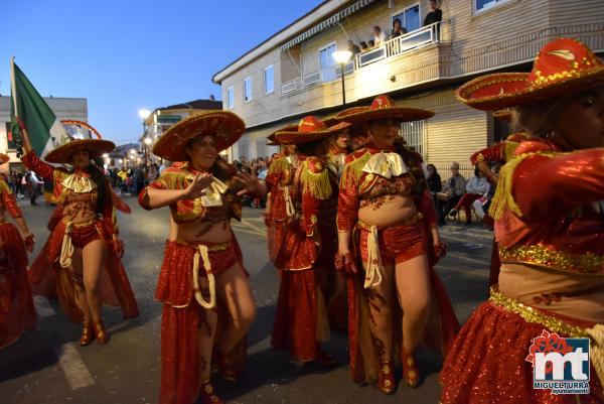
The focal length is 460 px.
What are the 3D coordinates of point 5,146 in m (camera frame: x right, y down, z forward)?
(-27.86, -5.20, 42.81)

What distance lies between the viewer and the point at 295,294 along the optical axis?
3857mm

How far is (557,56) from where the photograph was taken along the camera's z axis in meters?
1.55

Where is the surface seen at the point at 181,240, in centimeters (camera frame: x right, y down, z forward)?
(-83, 26, 313)

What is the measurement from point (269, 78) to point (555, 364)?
2448 centimetres

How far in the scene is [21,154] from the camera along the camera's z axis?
16.1 feet

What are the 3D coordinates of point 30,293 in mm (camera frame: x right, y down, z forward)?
(-2891, 976, 4855)

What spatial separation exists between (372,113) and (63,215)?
3.30 metres

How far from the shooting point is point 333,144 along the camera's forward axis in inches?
171

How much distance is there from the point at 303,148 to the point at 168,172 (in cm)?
161

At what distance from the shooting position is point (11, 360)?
4164 mm

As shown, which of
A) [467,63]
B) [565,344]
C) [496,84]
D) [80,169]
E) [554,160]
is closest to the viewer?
[554,160]

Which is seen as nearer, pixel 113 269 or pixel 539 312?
pixel 539 312

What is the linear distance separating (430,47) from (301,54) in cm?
1045

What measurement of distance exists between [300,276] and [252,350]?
2.94ft

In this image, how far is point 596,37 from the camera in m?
10.7

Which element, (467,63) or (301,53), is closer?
(467,63)

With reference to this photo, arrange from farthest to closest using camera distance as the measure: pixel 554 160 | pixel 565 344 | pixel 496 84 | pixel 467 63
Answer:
1. pixel 467 63
2. pixel 496 84
3. pixel 565 344
4. pixel 554 160

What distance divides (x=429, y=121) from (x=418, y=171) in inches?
474

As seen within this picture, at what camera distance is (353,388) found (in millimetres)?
3373

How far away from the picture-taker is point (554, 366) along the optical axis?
1.60 m

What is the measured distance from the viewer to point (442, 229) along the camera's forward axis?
33.8 ft

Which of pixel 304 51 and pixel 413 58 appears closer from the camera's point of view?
pixel 413 58
